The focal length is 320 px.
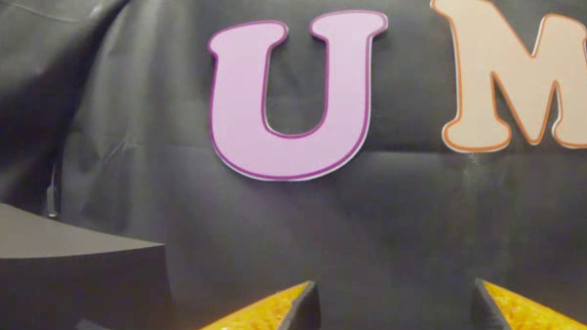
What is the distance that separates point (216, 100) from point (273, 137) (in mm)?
122

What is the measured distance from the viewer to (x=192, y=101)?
49.7 centimetres

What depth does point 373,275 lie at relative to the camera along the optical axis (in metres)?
0.39

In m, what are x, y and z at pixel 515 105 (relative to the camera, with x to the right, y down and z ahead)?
(0.311, -0.101, 0.369)

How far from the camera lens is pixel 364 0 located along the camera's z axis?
45.8 centimetres

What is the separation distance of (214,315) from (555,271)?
523mm

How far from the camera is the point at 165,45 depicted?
1.738 feet

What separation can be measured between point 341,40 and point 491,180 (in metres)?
0.32

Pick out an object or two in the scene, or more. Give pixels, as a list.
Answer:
- grey flat panel (38, 235)

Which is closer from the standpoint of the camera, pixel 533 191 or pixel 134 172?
pixel 533 191

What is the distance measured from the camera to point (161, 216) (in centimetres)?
47.9

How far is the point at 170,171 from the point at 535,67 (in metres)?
0.61

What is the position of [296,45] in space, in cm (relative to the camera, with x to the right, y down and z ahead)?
(-0.6, -21.0, 46.9)

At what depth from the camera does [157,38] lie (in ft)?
1.75

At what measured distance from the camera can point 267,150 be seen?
0.45m

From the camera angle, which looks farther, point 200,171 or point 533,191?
point 200,171

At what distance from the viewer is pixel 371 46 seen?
43.7cm
